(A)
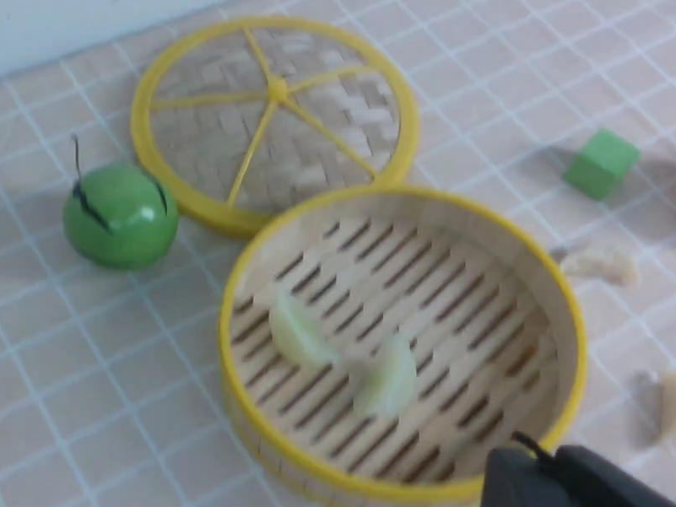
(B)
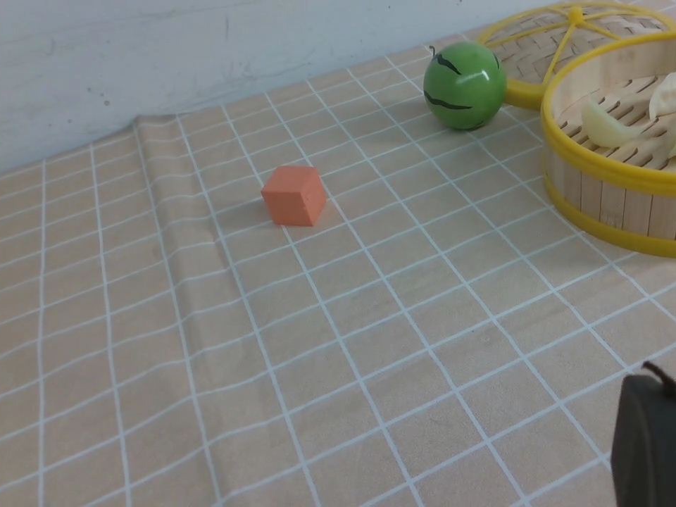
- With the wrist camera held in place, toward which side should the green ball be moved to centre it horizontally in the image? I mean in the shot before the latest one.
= right
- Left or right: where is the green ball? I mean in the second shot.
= right
